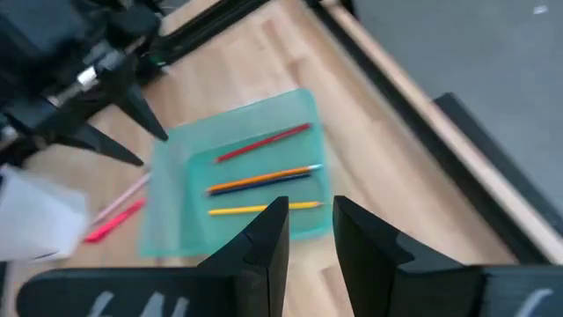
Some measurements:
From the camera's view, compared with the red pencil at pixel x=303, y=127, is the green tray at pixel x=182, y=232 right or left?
left
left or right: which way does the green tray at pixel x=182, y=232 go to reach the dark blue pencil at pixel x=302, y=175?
right
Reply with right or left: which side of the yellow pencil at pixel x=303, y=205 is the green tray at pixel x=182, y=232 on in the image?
left
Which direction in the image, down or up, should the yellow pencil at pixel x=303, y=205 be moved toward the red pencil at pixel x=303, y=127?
up
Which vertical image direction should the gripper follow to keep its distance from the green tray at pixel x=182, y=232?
up
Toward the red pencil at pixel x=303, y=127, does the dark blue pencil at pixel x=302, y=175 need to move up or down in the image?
up
